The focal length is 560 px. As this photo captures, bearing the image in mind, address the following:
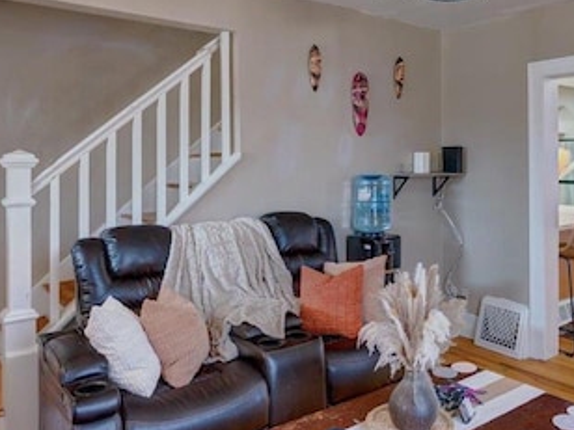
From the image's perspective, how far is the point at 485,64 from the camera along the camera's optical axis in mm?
4096

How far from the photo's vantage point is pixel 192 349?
2.53 meters

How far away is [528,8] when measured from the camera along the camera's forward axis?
3.67 metres

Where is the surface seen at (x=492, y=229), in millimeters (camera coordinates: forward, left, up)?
(4155, -1593, -116)

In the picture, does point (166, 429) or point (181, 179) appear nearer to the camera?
point (166, 429)

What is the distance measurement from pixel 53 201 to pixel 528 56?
3147mm

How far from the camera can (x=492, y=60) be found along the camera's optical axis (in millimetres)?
4027

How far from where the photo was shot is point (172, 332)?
2.53 metres

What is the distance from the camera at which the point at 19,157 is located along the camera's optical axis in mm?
2830

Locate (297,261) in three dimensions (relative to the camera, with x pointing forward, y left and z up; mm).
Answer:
(3437, -79, -275)

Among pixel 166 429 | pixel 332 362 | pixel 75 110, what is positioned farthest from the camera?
pixel 75 110

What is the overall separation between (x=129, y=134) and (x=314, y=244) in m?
1.70

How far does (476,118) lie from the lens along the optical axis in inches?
166

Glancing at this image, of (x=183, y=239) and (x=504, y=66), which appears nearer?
(x=183, y=239)

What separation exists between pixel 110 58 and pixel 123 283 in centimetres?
197

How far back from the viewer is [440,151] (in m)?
4.51

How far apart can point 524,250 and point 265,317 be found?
2.09m

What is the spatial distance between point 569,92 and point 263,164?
4861mm

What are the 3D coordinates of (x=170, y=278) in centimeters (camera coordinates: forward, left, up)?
(301, 57, -31)

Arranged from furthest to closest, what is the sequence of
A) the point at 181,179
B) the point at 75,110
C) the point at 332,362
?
the point at 75,110, the point at 181,179, the point at 332,362

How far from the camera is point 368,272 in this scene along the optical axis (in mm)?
3090

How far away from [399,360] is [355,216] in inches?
90.8

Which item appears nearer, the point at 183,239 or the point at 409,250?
the point at 183,239
